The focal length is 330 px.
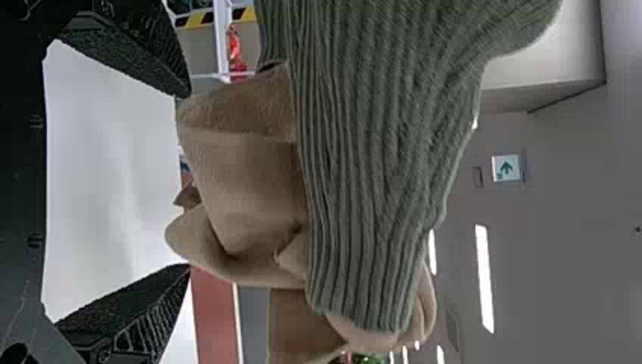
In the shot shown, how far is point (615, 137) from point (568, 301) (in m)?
1.290

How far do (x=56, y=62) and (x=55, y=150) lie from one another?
95mm

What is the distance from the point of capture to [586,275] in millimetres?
2239

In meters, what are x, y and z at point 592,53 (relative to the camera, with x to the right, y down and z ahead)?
(1.616, -0.754, 1.932)

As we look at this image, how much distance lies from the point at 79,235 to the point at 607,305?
2813mm

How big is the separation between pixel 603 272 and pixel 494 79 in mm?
1426

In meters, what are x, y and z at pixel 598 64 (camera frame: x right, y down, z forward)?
(1.650, -0.690, 1.929)

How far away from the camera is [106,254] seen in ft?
1.287

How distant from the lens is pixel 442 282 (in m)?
5.806

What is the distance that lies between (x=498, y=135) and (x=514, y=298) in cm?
164.9

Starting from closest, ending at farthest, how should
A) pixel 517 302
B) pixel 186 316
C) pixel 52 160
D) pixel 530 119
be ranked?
pixel 52 160 → pixel 186 316 → pixel 530 119 → pixel 517 302

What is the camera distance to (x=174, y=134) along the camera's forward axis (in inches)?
22.11

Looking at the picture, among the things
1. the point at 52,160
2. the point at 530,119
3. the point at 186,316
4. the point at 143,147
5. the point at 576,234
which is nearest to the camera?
the point at 52,160

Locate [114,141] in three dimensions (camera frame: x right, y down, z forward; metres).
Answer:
(-0.266, -0.050, 0.418)

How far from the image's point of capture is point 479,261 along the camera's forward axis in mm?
4025

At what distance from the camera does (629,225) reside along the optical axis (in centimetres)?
187.0

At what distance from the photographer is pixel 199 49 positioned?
212.7 centimetres

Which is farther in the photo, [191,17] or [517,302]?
[517,302]

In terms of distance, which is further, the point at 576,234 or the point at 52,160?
the point at 576,234

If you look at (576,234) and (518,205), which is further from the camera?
(518,205)

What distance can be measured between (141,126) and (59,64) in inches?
5.36

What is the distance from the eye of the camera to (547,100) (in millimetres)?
2358

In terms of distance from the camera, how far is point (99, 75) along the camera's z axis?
0.401m
